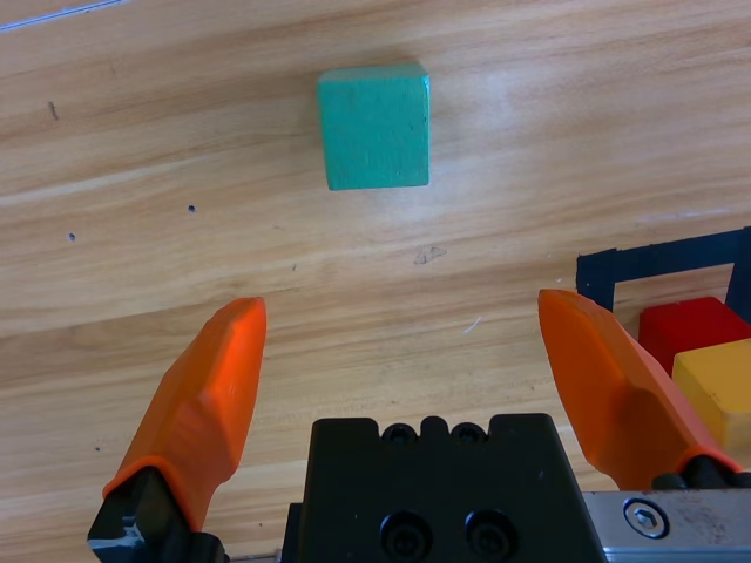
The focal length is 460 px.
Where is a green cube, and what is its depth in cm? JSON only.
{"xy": [373, 128], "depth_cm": 16.9}
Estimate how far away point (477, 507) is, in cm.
6.5
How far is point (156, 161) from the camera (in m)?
0.22
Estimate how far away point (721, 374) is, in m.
0.21
